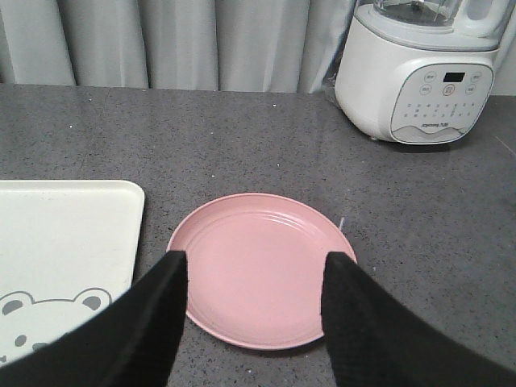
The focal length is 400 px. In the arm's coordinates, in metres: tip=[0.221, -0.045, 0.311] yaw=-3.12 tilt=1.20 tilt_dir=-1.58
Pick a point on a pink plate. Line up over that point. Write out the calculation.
Pink plate: at (256, 247)
Going straight down, the gripper lands: below the picture
Gap right in the picture ≈ 0.028 m
Gap up in the picture ≈ 0.212 m
Picture right, in the arm's axes = (cos(yaw), sin(yaw)) = (cos(-3.12), sin(-3.12)) = (-1.000, -0.022)
Picture up, in the arm's axes = (-sin(yaw), cos(yaw)) = (0.022, -1.000)
Move = gap right × picture right + gap up × picture up = 0.028 × (-1.000, -0.022) + 0.212 × (0.022, -1.000) = (-0.023, -0.213) m
Goal = tip + move = (0.221, -0.045) + (-0.023, -0.213) = (0.198, -0.258) m
Distance to move = √((-0.023)² + (-0.213)²) = 0.214 m
Lined up before moving (within 0.02 m)? 0.214 ≥ 0.02, so no
